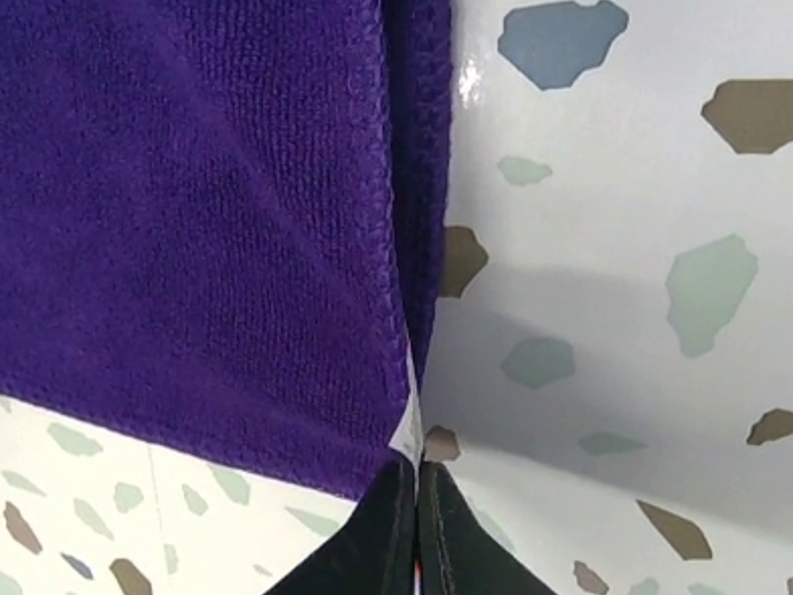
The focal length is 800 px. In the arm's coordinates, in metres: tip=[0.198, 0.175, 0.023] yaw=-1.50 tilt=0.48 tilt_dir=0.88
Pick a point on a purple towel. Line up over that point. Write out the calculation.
Purple towel: at (92, 134)
Spot straight below the gripper: (449, 429)
Offset right in the image ≈ -0.068 m
Offset up in the image ≈ 0.056 m
Image right, in the arm's axes = (cos(yaw), sin(yaw)) = (cos(-1.50), sin(-1.50)) = (0.071, -0.997)
Image up, in the arm's axes = (-sin(yaw), cos(yaw)) = (0.997, 0.071)
Move = offset right × image right + offset up × image up = -0.068 × (0.071, -0.997) + 0.056 × (0.997, 0.071) = (0.051, 0.072) m
Target = tip + move = (0.198, 0.175) + (0.051, 0.072) = (0.249, 0.247) m
Length of the move = √(0.051² + 0.072²) = 0.088 m
Already lined up (within 0.02 m)? 0.088 ≥ 0.02, so no
